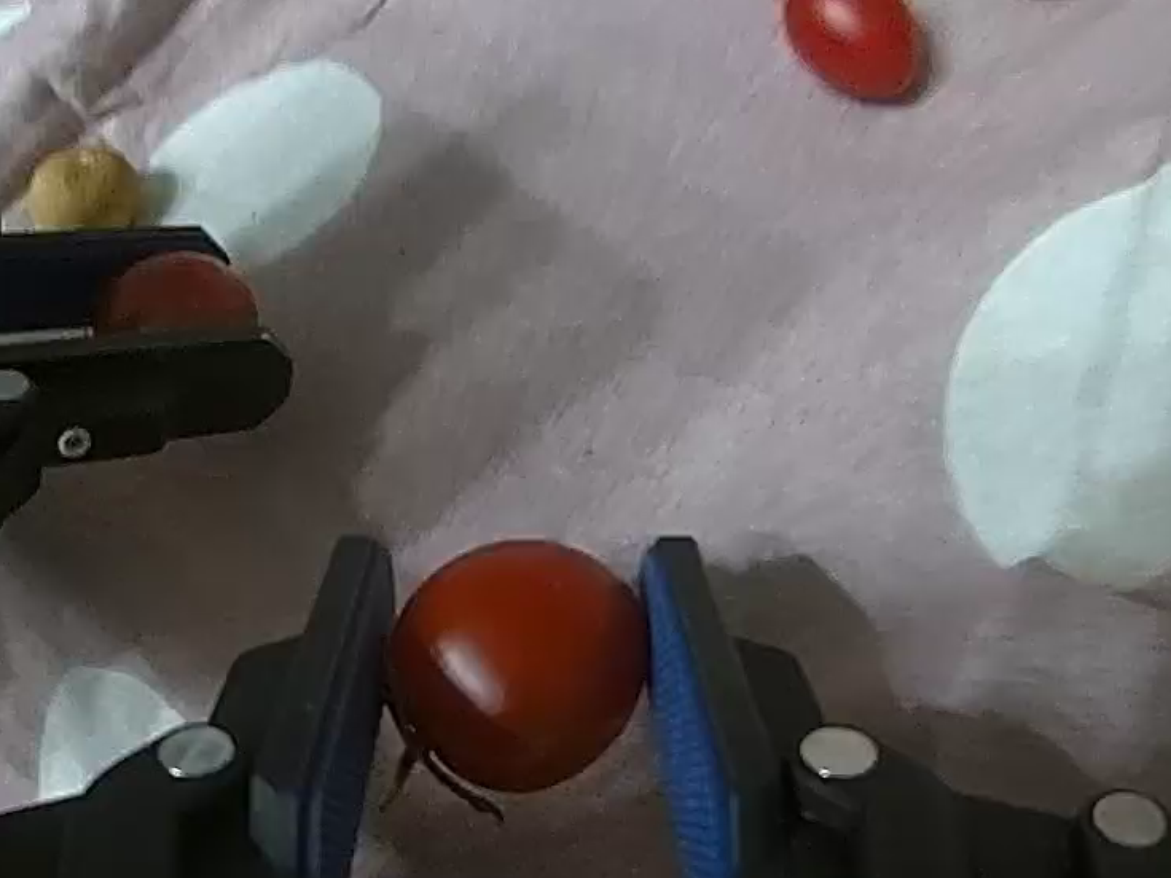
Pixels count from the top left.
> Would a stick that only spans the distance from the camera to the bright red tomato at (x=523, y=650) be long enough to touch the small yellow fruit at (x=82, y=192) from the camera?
no
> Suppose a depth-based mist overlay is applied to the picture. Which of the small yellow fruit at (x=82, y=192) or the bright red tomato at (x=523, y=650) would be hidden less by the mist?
the bright red tomato
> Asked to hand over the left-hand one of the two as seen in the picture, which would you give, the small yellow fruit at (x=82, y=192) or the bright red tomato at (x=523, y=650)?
the small yellow fruit
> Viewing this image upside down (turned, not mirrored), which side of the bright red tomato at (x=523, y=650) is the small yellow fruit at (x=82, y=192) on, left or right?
right
